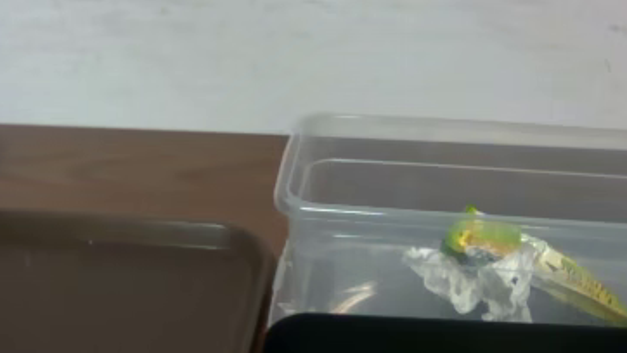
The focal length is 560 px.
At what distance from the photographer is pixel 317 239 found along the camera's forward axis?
0.33 m

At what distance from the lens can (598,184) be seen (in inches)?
15.48

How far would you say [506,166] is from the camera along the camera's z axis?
1.297ft

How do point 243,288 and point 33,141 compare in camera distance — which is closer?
point 243,288

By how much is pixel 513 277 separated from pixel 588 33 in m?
0.37

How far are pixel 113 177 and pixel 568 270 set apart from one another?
0.39 m

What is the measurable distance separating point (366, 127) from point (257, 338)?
0.522 feet

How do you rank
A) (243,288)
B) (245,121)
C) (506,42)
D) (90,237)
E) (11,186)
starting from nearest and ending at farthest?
(243,288), (90,237), (11,186), (506,42), (245,121)

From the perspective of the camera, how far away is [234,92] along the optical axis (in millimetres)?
606

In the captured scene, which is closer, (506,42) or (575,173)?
(575,173)

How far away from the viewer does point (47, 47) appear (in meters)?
0.59

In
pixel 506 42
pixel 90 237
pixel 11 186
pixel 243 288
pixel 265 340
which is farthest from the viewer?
pixel 506 42

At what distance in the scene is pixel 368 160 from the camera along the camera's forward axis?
1.302ft

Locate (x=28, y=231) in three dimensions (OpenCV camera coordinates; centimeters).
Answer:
(-21.9, 4.2, 43.1)

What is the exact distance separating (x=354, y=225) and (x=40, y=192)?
318mm

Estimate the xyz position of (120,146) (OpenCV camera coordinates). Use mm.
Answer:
(-199, -31, 587)

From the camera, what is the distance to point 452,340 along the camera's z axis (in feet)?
0.97

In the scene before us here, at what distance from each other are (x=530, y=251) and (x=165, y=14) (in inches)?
16.52

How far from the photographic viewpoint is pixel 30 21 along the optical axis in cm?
58.3

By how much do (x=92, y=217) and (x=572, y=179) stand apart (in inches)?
14.03

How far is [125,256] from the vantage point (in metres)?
0.41

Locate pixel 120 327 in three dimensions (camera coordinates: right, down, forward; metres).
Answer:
(-0.119, 0.094, 0.342)

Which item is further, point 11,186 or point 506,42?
point 506,42
